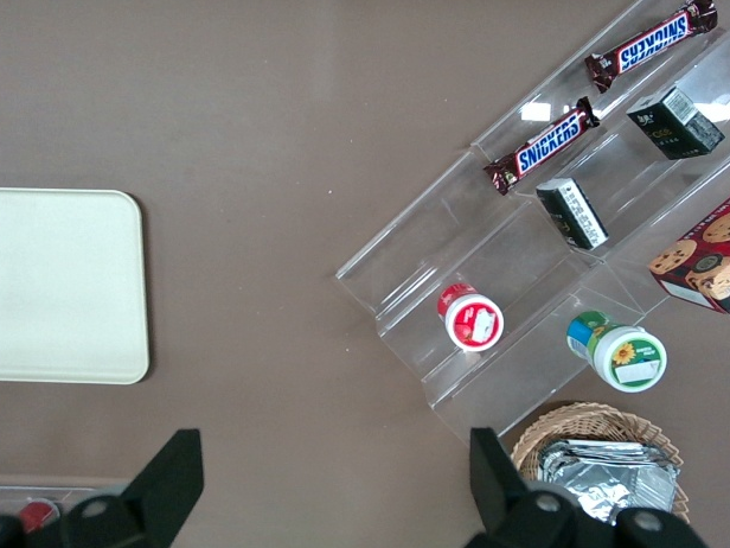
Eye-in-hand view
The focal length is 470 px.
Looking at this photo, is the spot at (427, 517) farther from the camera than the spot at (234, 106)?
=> yes
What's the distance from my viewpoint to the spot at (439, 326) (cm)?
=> about 60.4 cm
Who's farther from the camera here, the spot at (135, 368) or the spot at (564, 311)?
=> the spot at (135, 368)
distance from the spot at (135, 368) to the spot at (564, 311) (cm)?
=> about 55.5 cm
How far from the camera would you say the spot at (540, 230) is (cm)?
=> about 59.4 cm
